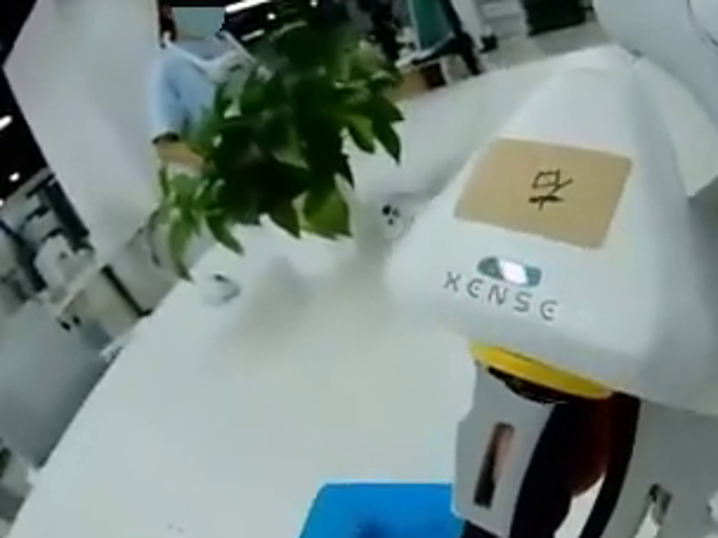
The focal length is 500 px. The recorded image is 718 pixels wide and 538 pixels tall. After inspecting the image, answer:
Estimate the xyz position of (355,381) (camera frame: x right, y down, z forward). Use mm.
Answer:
(-5, 110, 488)

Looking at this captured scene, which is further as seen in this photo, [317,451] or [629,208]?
[317,451]

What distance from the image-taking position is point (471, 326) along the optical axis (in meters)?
0.071

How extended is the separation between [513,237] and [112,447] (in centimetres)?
77.4

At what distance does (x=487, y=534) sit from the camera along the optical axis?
130mm

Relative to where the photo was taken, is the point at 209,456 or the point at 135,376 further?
the point at 135,376

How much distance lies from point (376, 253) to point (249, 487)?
0.375 meters

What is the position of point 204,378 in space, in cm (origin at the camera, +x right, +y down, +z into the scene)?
(-22.3, 14.3, 67.2)

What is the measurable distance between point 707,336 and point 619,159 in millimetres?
28

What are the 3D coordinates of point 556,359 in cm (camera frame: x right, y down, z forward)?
(2.6, 1.2, 6.3)

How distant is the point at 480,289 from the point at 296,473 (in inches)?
15.82

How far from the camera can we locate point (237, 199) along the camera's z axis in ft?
2.030

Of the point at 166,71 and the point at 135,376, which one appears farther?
the point at 166,71

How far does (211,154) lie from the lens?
63.9cm

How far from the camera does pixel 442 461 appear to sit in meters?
0.350

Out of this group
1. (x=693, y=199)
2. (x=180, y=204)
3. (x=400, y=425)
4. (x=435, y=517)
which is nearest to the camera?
(x=693, y=199)

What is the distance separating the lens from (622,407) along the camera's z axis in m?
0.114

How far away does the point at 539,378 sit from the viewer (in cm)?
6.9

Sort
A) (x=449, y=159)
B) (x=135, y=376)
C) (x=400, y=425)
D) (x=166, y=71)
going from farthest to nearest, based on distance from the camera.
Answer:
(x=166, y=71)
(x=449, y=159)
(x=135, y=376)
(x=400, y=425)

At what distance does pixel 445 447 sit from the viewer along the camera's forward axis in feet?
1.184

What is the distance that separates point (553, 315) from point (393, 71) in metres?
0.672

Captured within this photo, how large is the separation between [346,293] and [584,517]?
0.442 meters

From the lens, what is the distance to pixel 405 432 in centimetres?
39.5
